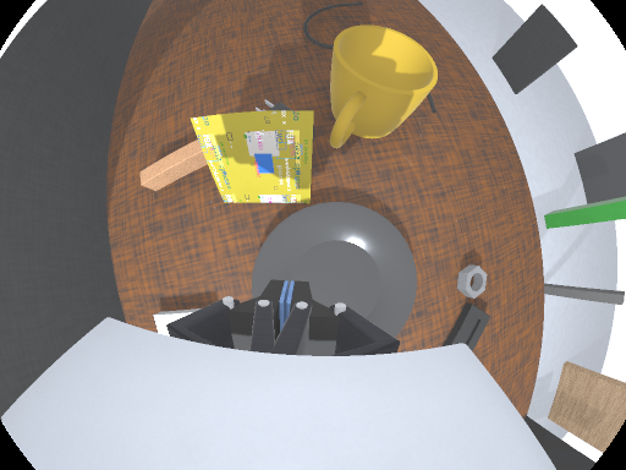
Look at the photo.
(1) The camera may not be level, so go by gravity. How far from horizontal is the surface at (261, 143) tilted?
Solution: About 64 deg
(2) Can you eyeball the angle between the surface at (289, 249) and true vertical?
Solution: About 70 deg
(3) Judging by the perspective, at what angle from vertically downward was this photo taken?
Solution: About 4 deg
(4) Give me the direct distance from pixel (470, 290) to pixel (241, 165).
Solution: About 26cm
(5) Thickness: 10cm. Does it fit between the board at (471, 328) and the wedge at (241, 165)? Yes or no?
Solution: Yes
